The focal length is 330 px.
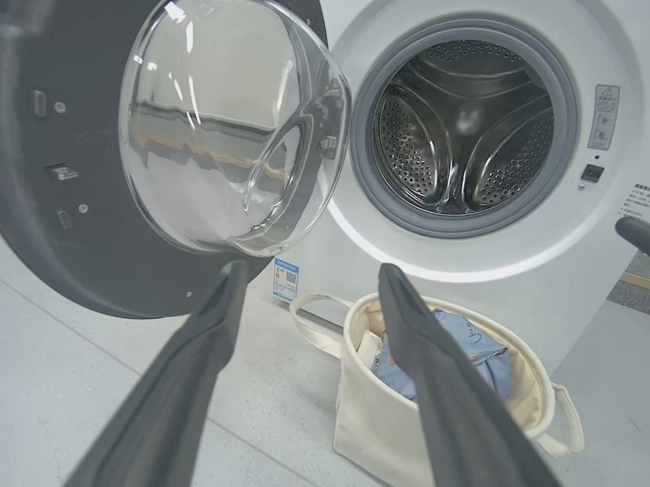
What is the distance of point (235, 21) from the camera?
0.907 feet

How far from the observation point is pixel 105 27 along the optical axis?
0.714 ft

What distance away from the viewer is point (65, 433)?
0.524m

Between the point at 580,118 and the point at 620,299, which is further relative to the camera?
the point at 620,299

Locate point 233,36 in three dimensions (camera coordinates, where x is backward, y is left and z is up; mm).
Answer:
(-277, 79, 178)

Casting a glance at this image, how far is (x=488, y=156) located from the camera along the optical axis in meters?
0.767

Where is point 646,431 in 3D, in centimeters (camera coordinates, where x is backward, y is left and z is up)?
(-65.0, -66.2, -38.9)

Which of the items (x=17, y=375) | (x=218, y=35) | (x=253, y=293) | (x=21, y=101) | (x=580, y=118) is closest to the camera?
(x=21, y=101)

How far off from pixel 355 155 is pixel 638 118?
396 millimetres

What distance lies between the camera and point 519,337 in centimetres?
53.7

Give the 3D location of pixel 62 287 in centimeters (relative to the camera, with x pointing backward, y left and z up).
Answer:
(-26.2, 21.2, -3.6)

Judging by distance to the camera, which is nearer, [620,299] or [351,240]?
[351,240]

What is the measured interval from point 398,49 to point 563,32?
0.214m

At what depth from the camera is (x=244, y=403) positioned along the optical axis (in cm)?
61.3

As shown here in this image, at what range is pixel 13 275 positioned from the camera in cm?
83.0

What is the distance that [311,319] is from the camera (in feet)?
2.697

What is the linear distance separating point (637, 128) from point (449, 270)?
1.099ft

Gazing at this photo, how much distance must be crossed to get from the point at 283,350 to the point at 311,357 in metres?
0.064

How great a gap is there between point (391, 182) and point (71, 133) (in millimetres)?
498

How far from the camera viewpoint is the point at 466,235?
57.2 centimetres

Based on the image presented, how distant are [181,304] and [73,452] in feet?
1.160

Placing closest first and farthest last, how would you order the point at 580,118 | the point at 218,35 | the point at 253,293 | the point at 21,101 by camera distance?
1. the point at 21,101
2. the point at 218,35
3. the point at 580,118
4. the point at 253,293

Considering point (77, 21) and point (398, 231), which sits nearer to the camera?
point (77, 21)
